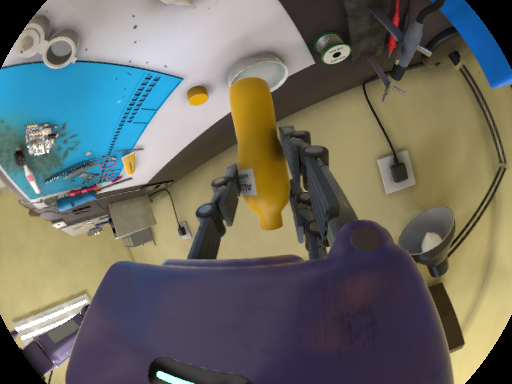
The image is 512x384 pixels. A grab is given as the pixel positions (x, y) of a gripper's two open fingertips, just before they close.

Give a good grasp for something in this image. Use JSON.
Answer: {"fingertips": [[309, 54], [349, 39]]}

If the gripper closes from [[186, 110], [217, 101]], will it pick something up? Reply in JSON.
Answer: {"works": false, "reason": "misses"}

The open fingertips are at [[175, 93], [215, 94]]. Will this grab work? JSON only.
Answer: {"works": true}

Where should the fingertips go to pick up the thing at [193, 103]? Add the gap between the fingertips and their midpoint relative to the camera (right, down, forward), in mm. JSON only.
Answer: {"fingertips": [[179, 99], [214, 87]], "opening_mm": 49, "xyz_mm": [-78, -130, 191]}

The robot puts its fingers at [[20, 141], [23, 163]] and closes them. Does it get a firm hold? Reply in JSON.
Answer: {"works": true}

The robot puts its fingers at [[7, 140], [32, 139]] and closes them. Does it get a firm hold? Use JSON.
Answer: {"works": false, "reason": "misses"}

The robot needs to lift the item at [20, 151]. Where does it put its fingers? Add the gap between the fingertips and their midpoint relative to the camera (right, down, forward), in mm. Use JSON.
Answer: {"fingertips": [[9, 154], [32, 152]], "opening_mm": 41, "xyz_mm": [-296, -49, 54]}

